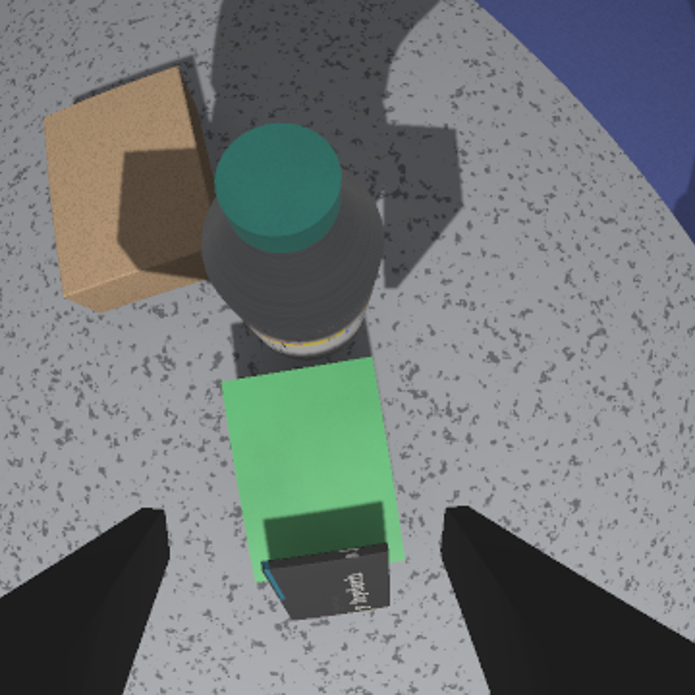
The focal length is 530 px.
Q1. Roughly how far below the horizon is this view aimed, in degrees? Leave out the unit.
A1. 83

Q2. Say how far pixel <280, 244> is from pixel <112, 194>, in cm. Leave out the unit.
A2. 14.4

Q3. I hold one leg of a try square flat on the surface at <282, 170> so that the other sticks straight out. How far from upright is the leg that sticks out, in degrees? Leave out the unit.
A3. 0

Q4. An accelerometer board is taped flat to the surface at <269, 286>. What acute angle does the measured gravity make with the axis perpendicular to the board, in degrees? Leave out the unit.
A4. 61

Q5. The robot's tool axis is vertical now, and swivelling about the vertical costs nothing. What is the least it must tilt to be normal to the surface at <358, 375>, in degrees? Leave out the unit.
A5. 0

